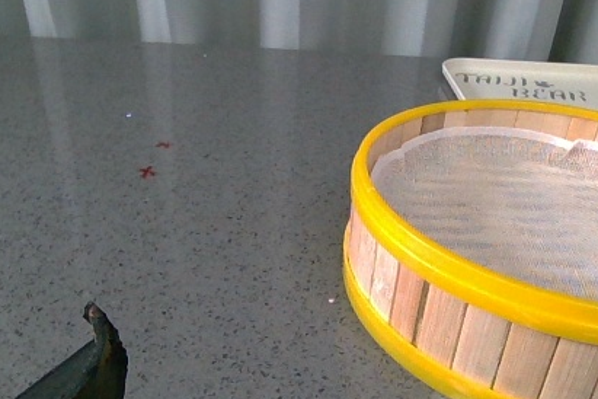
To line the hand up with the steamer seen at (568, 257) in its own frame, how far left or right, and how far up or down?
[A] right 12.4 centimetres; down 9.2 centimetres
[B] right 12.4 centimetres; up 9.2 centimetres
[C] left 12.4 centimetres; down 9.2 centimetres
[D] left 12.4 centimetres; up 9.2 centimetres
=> [A] right 12.4 centimetres; down 9.2 centimetres
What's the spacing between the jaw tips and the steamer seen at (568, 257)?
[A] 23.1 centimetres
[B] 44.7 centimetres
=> [A] 23.1 centimetres
